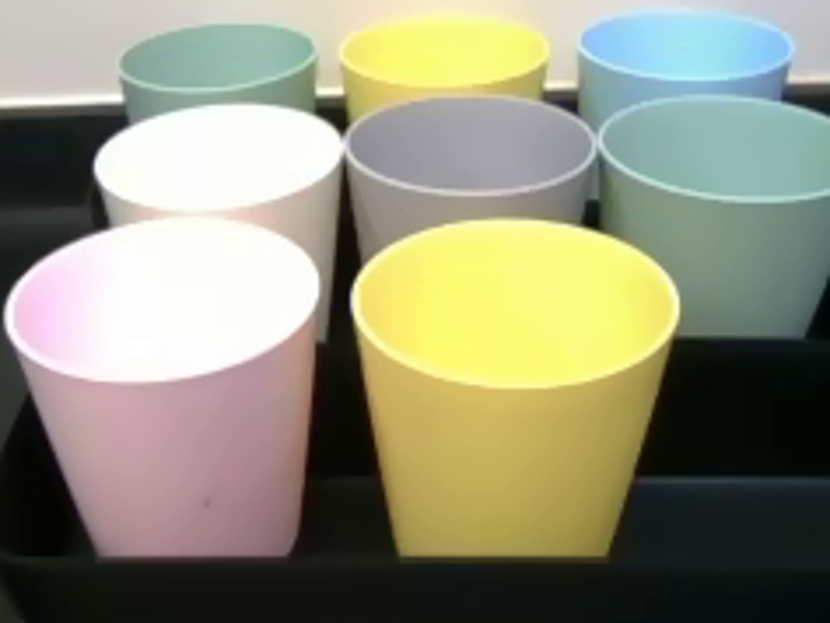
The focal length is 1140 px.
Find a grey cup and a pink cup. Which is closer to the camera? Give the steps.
Grey cup: pixel (460, 159), depth ≈ 36.1 cm
Pink cup: pixel (166, 313), depth ≈ 28.8 cm
Compare the depths: 28.8 < 36.1
Closer to the camera: pink cup
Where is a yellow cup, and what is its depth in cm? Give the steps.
Location: (516, 313)
Edge pixels: (514, 222), (514, 554)
Size in the image = 554 - 222 = 332 px
Real size ≈ 8.3 cm
Distance = focal length × real size / size in the image = 1140 × 8.3 / 332 = 28.5 cm
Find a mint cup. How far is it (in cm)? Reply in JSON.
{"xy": [747, 155], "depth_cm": 34.7}
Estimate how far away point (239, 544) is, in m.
0.271
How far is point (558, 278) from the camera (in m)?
0.282
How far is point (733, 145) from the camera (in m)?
0.348
